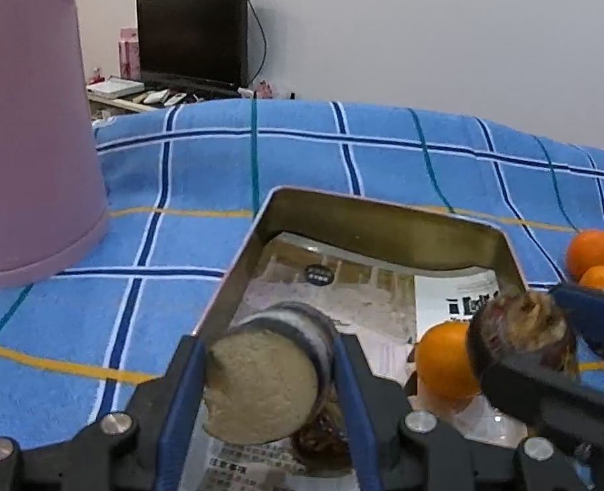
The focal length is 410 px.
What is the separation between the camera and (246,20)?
4.893 ft

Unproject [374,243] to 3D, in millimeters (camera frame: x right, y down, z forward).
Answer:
(47, -1, 259)

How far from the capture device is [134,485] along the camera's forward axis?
6.2 centimetres

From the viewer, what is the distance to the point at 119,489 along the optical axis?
2.38 inches

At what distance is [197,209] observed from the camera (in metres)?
0.302

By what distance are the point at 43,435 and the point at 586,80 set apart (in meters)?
1.473

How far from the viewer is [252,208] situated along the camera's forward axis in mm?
305

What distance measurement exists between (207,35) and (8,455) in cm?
186.7

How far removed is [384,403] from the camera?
0.283 ft

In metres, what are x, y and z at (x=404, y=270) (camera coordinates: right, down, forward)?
(0.068, 0.017, 0.259)

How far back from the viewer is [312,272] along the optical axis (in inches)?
9.75

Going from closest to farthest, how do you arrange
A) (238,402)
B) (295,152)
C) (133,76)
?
1. (238,402)
2. (295,152)
3. (133,76)

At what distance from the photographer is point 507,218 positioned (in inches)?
12.74

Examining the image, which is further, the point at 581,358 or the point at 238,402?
the point at 581,358

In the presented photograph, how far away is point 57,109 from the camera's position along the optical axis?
0.199m

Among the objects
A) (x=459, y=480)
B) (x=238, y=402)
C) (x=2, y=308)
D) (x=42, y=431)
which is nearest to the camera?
(x=459, y=480)

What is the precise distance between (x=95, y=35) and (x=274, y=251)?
9.419 feet

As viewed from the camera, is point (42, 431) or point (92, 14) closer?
point (42, 431)

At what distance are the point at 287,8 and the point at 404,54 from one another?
54.3 cm

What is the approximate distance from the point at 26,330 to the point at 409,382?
20.6 centimetres

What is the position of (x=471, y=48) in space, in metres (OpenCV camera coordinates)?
(0.591, -0.664, 1.171)

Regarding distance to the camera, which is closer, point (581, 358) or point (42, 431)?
point (42, 431)

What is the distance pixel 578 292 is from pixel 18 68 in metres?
0.282
